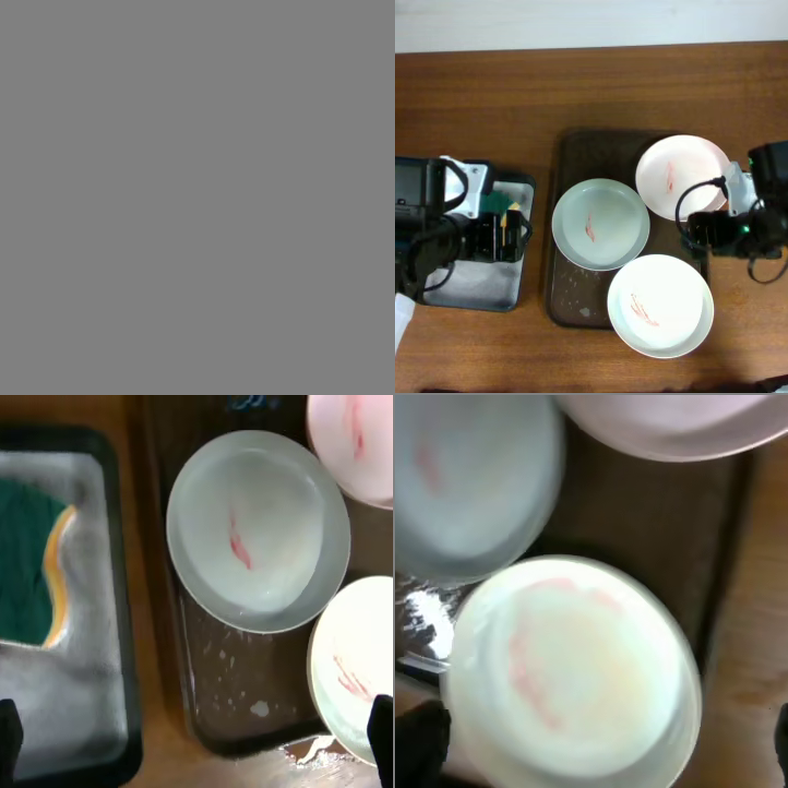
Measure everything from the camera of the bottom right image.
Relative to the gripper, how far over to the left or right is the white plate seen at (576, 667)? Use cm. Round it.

3 to the left

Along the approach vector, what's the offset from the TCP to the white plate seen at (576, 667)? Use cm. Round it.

14

